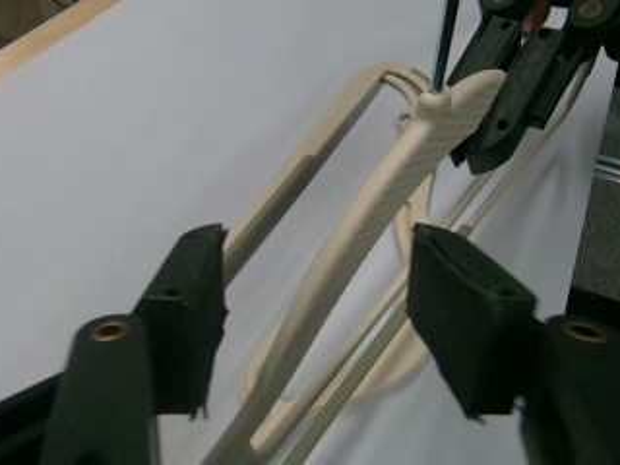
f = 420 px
- How much extra distance from the camera does pixel (x=423, y=365) have compared with pixel (x=103, y=338) in cm? Just the number.
= 14.7
- How much extra distance from the camera does pixel (x=198, y=59) have compared with pixel (x=297, y=252) in cm? Just the number.
= 13.3
- What's the range from the camera to pixel (x=274, y=28) in cm? Just the number.
= 41.7
- the depth at pixel (x=55, y=295) in cm? Just the number.
= 23.9
- Range to pixel (x=16, y=320) in cm? Just the number.
= 23.0
